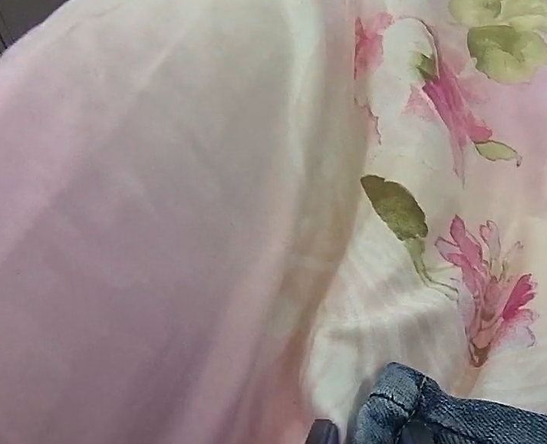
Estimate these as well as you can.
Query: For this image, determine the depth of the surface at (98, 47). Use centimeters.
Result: 20.0 cm
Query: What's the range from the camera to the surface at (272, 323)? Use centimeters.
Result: 19.2 cm
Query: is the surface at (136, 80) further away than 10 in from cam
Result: No
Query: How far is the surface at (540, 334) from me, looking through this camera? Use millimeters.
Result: 179 mm
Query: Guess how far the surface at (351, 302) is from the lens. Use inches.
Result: 7.5 in
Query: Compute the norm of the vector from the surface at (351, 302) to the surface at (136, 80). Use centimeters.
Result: 10.9 cm
